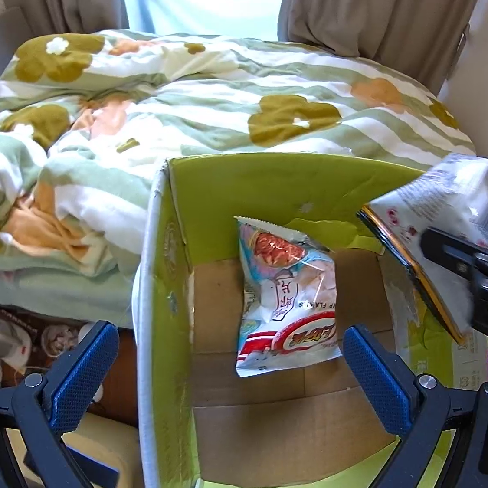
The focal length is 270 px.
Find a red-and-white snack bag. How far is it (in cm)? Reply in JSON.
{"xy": [289, 325], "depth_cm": 18.2}
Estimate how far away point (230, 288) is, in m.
0.259
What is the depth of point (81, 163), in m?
0.385
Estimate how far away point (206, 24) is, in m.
0.946
